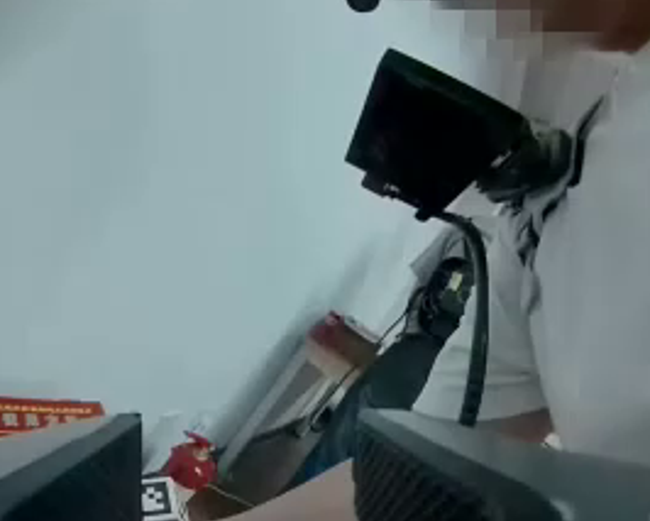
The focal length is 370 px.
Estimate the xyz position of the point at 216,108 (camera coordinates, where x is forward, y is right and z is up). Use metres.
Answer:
(0.499, -0.156, 0.224)

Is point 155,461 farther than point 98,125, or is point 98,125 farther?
point 155,461

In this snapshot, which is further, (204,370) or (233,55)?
(204,370)

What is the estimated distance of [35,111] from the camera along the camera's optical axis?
317 millimetres

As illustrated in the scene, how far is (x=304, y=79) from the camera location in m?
0.594

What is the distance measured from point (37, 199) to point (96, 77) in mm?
168

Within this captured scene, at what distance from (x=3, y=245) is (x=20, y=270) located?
0.045 m

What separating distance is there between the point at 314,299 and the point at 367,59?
24.75 inches

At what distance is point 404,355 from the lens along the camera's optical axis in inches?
30.01

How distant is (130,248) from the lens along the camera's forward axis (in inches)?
19.77

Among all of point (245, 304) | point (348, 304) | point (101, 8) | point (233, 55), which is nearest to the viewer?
point (101, 8)

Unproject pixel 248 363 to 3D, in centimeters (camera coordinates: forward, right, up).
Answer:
(93.4, -19.7, -27.1)

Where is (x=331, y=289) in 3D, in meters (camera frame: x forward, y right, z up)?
(1.079, 0.019, -0.086)

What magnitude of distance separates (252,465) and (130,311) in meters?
1.153

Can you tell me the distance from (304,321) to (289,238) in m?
0.344

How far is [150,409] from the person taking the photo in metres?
0.727

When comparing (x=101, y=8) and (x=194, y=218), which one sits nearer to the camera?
(x=101, y=8)

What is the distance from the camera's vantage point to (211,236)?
2.026 ft

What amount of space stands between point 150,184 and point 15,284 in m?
0.236

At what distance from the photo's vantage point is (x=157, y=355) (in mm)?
659

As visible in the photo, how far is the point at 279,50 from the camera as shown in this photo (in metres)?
0.528

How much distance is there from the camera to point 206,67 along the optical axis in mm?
452

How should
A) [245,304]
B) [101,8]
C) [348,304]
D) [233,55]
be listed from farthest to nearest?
1. [348,304]
2. [245,304]
3. [233,55]
4. [101,8]
